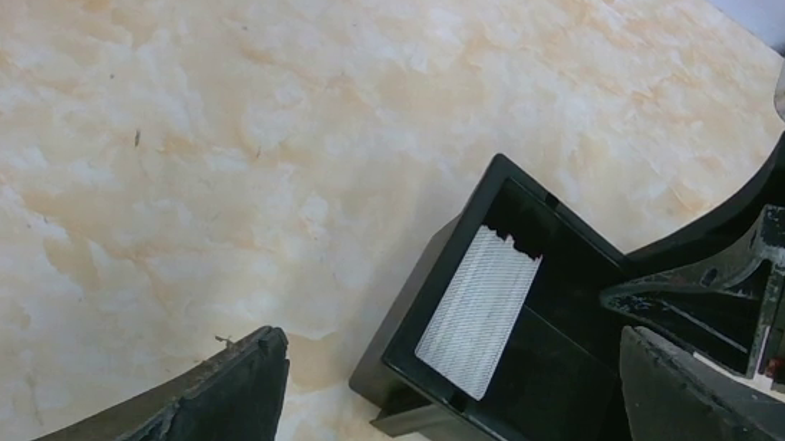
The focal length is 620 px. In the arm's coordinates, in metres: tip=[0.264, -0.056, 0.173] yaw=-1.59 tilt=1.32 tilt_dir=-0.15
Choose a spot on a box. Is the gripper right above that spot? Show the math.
Box: at (550, 392)
Going straight down, the gripper lands at: (286, 435)
Gap right in the image ≈ 0.138 m
Gap up in the image ≈ 0.031 m
Image right, in the arm's axes = (cos(yaw), sin(yaw)) = (cos(-1.59), sin(-1.59)) = (-0.019, -1.000)
Image up, in the arm's axes = (-sin(yaw), cos(yaw)) = (1.000, -0.019)
Move = gap right × image right + gap up × image up = 0.138 × (-0.019, -1.000) + 0.031 × (1.000, -0.019) = (0.028, -0.139) m
New position = tip + move = (0.264, -0.056) + (0.028, -0.139) = (0.292, -0.195) m
Distance to move = √(0.028² + (-0.139)²) = 0.142 m
Lined up (within 0.02 m)? 0.142 ≥ 0.02, so no
